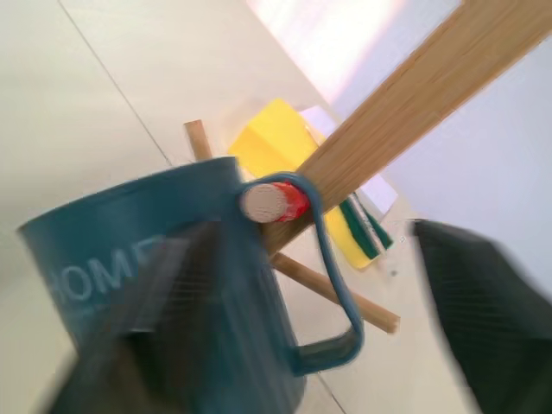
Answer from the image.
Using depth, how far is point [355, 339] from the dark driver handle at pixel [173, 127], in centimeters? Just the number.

Not found.

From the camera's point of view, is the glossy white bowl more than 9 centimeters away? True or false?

Glossy white bowl not visible.

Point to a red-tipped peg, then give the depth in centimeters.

[275, 202], 10.8 centimeters

